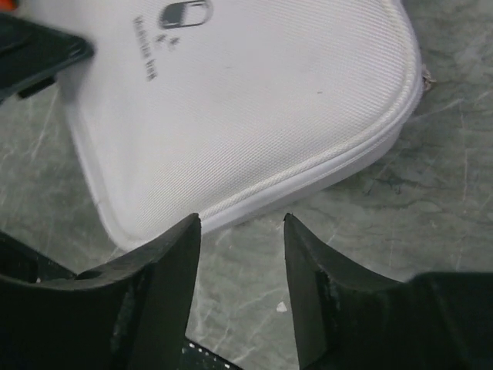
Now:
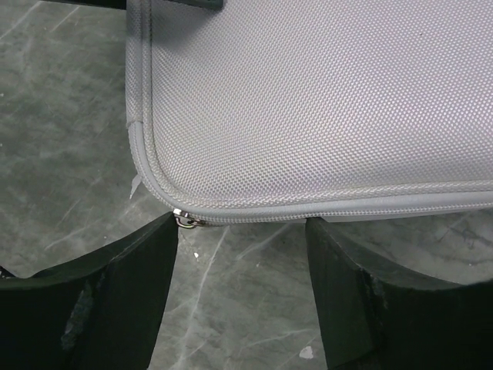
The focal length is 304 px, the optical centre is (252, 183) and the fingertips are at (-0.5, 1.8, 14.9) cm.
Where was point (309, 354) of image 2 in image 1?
[283, 308]
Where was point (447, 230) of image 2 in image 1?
[373, 182]
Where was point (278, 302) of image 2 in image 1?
[252, 272]
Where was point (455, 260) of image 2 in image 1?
[386, 208]
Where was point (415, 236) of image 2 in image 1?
[346, 195]
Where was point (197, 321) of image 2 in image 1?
[202, 295]
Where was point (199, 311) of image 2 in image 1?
[201, 288]
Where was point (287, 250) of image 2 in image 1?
[248, 230]
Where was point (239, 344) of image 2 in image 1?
[233, 308]
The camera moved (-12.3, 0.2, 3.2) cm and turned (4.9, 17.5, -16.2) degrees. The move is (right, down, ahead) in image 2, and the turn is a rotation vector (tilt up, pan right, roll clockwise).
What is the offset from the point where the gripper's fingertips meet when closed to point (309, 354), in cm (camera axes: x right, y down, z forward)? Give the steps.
Same point in image 1: (283, 308)
Lens distortion: small
With the camera's turn undone = (283, 308) rotated by (-4.9, -17.5, 16.2) degrees = (146, 335)
Shift in x = 146 − 309 = -163 px
Pixels from centre = 146 − 252 = -106 px
Depth = (focal length × move right − pixels from centre × move ahead) ÷ shift = (304 × (-12.3) − (-106) × 3.2) ÷ (-163) = (-3739.2 − (-339.2)) ÷ (-163) = -3400 ÷ (-163) = 20.9 cm
Right of the camera = (x − centre x) × depth ÷ focal length = (309 − 252) × 20.9 ÷ 304 = 3.9 cm
Down from the camera = (y − centre y) × depth ÷ focal length = (354 − 183) × 20.9 ÷ 304 = 11.8 cm
From the fingertips = (right, down, depth) − fingertips = (3.9, 11.8, 20.9) − (-0.5, 1.8, 14.9) = (4.4, 10.0, 6.0) cm
Between the fingers? no
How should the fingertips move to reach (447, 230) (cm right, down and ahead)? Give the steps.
Same point in image 1: (373, 182)
Lens distortion: small
With the camera's turn undone = (373, 182) rotated by (-4.9, -17.5, 16.2) degrees = (268, 226)
Shift in x = 268 − 447 = -179 px
Pixels from centre = 268 − 252 = 16 px
Depth = (focal length × move right − pixels from centre × move ahead) ÷ shift = (304 × (-12.3) − 16 × 3.2) ÷ (-179) = (-3739.2 − 51.2) ÷ (-179) = -3790.4 ÷ (-179) = 21.2 cm
Right of the camera ≈ 13.8 cm
Down from the camera ≈ 3.3 cm
From the fingertips = (right, down, depth) − fingertips = (13.8, 3.3, 21.2) − (-0.5, 1.8, 14.9) = (14.3, 1.5, 6.3) cm
Between the fingers? no
